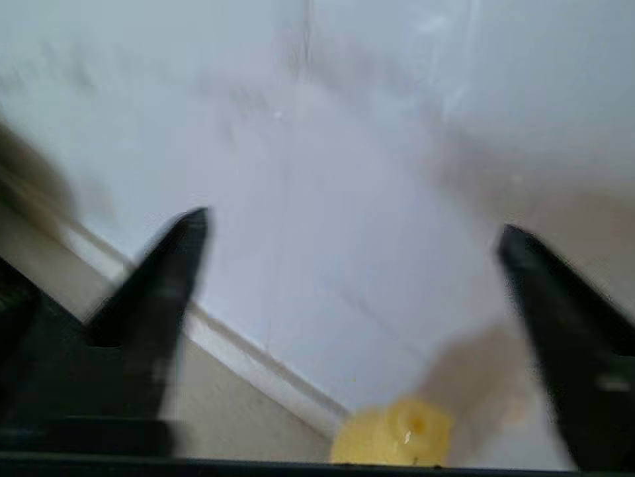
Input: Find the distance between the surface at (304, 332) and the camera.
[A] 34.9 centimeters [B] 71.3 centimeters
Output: [A] 34.9 centimeters
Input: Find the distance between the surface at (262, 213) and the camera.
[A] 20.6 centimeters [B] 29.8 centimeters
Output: [B] 29.8 centimeters
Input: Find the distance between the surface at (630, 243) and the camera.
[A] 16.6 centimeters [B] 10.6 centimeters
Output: [A] 16.6 centimeters
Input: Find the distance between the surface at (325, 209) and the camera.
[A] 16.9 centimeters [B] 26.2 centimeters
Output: [B] 26.2 centimeters
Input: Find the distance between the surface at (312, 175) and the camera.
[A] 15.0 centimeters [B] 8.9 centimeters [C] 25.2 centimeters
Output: [C] 25.2 centimeters
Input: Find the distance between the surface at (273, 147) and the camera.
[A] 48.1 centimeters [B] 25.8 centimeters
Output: [B] 25.8 centimeters
